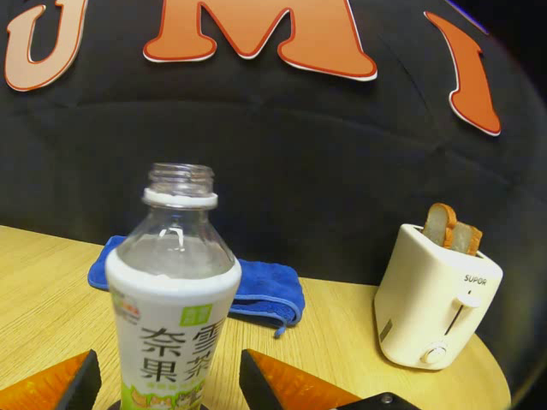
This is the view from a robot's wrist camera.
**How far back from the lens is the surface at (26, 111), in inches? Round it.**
Looks like 13 in.

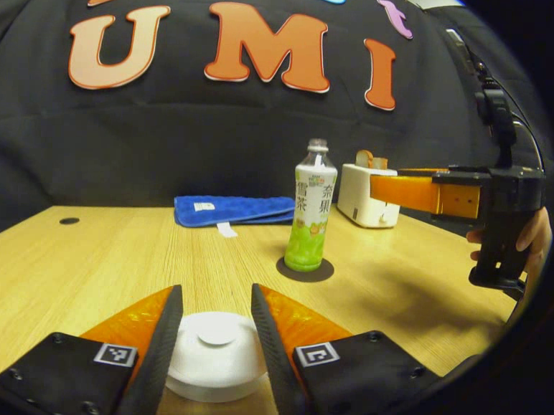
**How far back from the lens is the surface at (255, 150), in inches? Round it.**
Looks like 24 in.

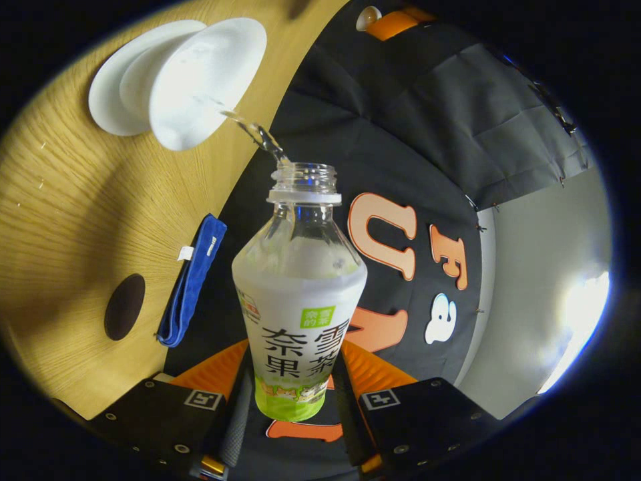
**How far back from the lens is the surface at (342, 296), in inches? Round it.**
Looks like 3 in.

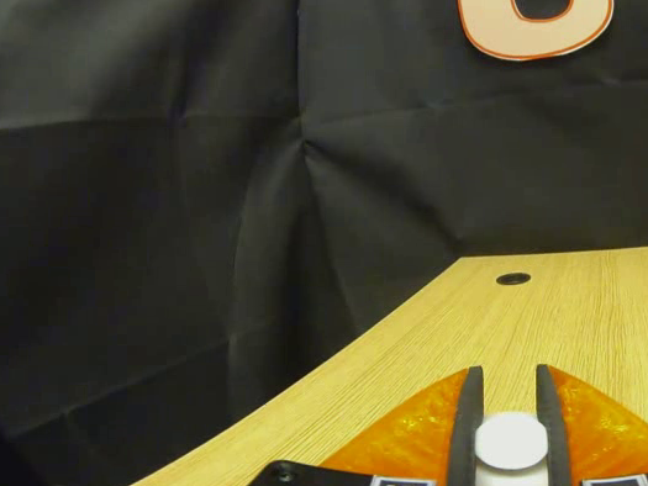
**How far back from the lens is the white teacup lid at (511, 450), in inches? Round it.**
Looks like 4 in.

